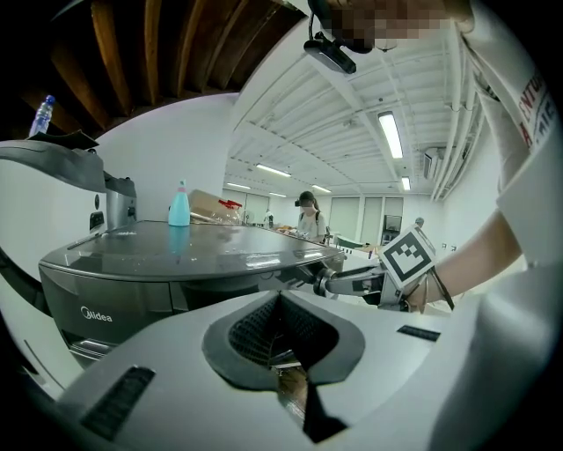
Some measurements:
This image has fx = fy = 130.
The distance from the camera to pixel <307, 166> is 3924 mm.
Seen from the camera, of the dark grey washing machine at <176, 256> and the blue bottle at <178, 207> the further one is the blue bottle.
Seen from the camera, pixel <325, 262> lies at a depth of 278 mm.
Taking pixel <179, 190> as the reference, pixel <342, 175> is farther away by 3677 mm.
Checking pixel <284, 244> against pixel <242, 198>, the one with less depth is pixel <284, 244>.
From the viewpoint of this photo, pixel <380, 164> is 2820 mm away.
In the real scene, the dark grey washing machine at <176, 256> and pixel <179, 190> are separated by 406 mm, point to point.
